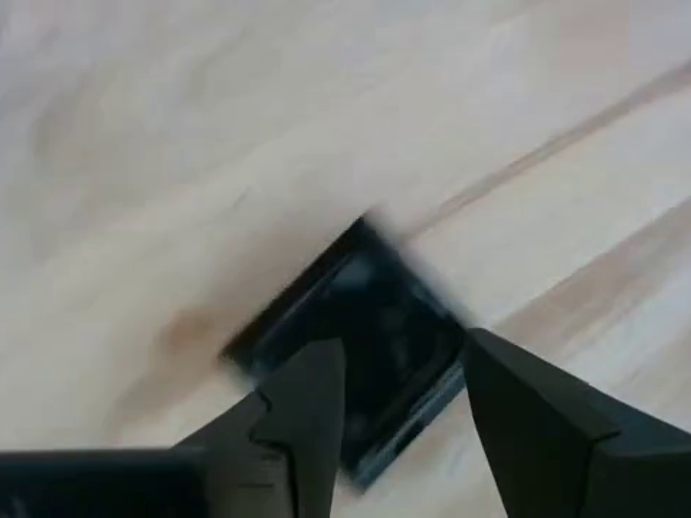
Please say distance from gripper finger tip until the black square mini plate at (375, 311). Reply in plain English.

From the fingertips, the distance to the black square mini plate at (375, 311) comes to 2.9 cm.

